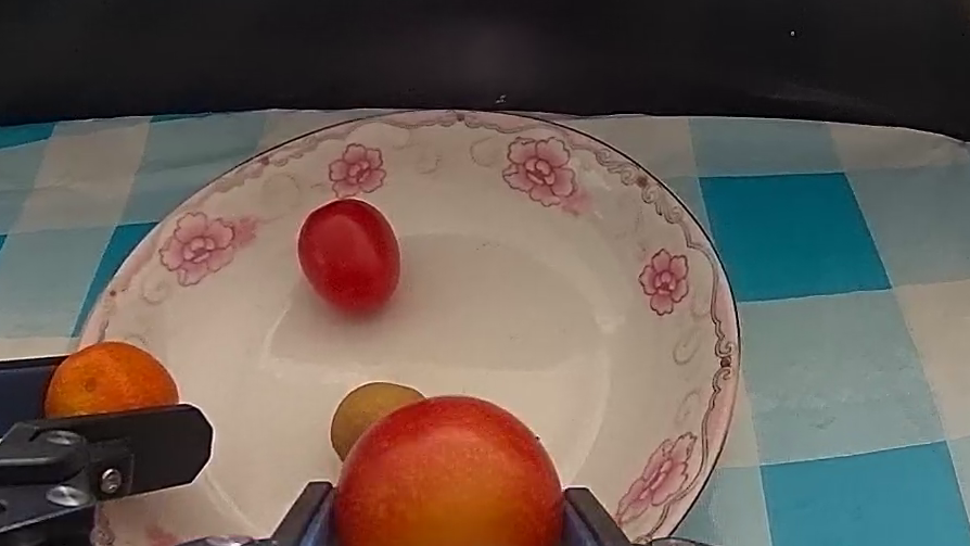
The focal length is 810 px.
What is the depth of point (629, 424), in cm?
19.9
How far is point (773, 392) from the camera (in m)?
0.211
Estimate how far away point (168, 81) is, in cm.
31.9
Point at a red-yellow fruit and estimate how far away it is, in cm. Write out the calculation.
Location: (449, 505)
Opposite edges: (335, 500), (561, 500)
Size in pixels = 561 - 335 = 226 px
Actual size: about 3.6 cm
Distance = focal length * actual size / size in pixels = 810 * 3.6 / 226 = 12.9 cm
